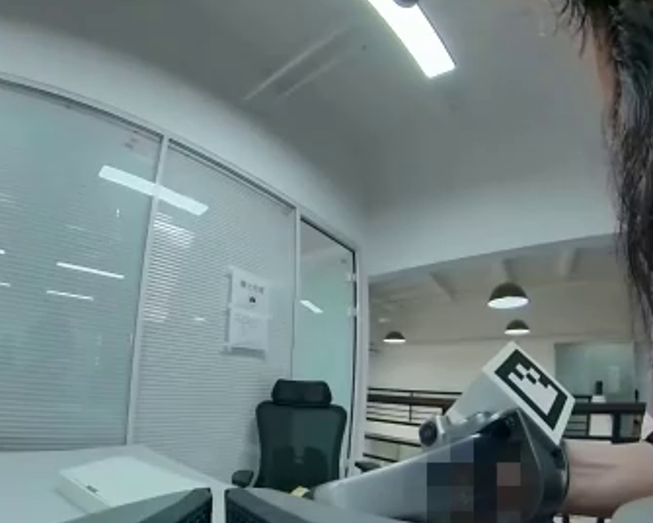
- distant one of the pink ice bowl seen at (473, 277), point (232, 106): no pink ice bowl visible
- box position in the image: (115, 479)
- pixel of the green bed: not in frame
- far object point (303, 149) vs point (361, 264): point (361, 264)
- point (229, 360) depth (m): 1.44
